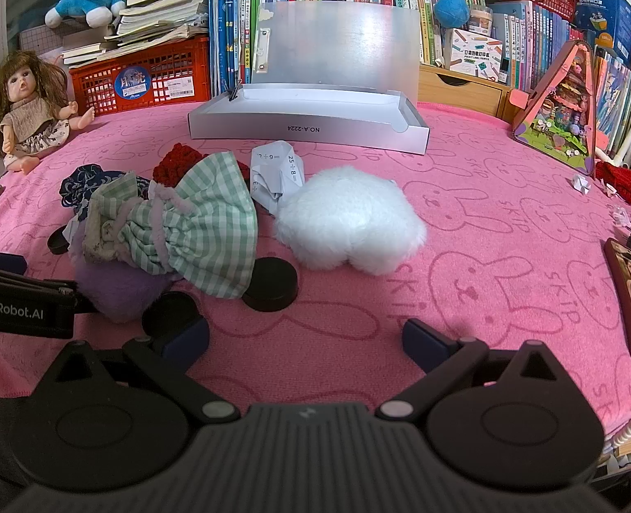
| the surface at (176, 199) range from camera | 13.6 cm |
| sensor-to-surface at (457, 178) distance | 30.4 cm |
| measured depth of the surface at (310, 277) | 18.7 cm |
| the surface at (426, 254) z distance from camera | 20.8 cm |
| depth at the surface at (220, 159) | 14.3 cm |
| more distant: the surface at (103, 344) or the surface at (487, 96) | the surface at (487, 96) |
